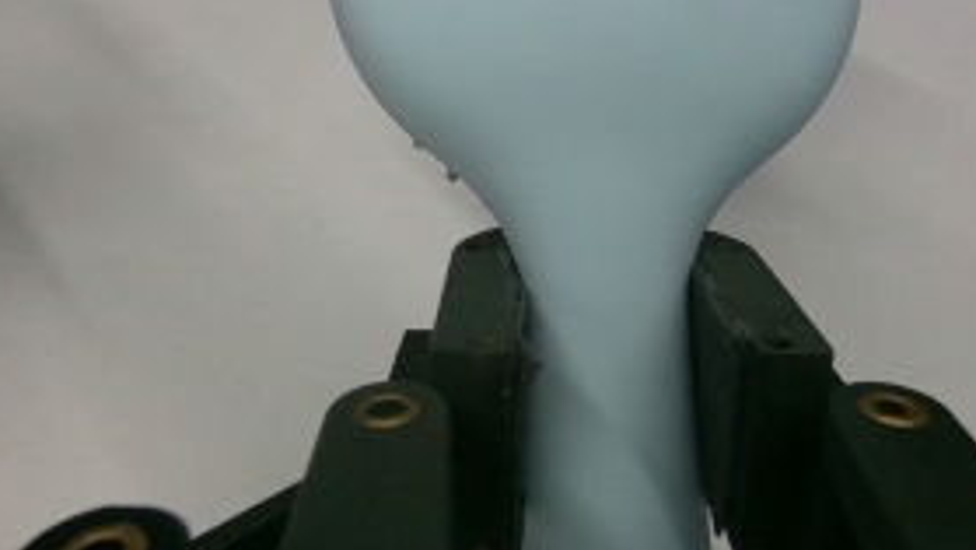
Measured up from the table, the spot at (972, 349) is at 0.0 cm.
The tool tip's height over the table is 11.6 cm.
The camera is 21.1 cm above the table.
